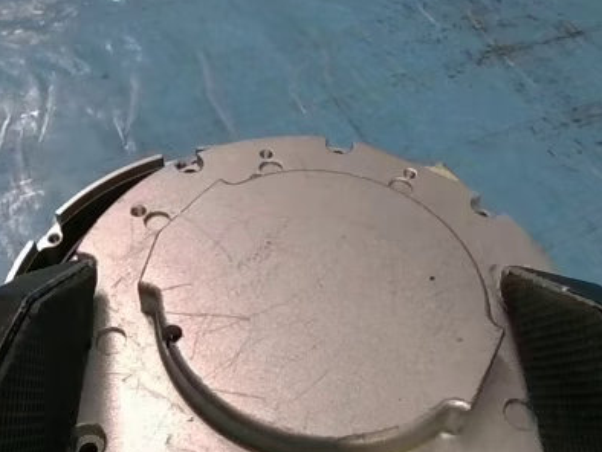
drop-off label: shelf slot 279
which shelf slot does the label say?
it says shelf slot 279.
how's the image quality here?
a bit soft and grainy
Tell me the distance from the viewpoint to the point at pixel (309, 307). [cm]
Roughly 9.3cm
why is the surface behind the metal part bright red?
it's actually blue, not red.
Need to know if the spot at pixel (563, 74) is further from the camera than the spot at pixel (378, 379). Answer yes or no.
Yes
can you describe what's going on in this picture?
a round, scratched metal part with small holes and notches around its edge sits between two dark, textured gripper fingers. behind it is a worn blue surface with shiny glare on the left and dark scuffs at the upper right.
